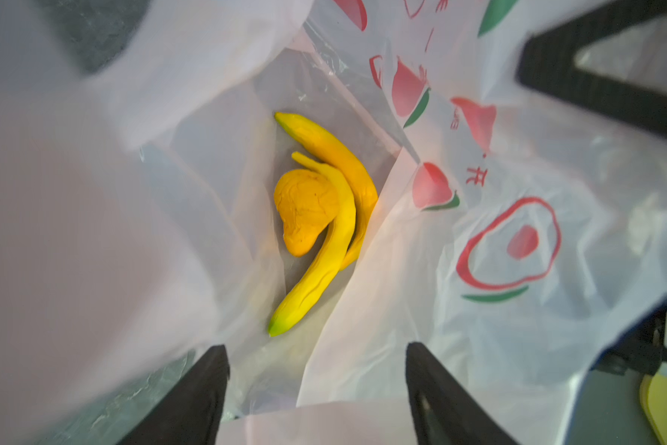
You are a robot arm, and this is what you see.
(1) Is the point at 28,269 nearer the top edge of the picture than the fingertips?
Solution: yes
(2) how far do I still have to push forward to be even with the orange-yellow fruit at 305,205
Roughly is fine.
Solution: 0.16 m
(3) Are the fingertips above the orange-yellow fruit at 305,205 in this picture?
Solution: no
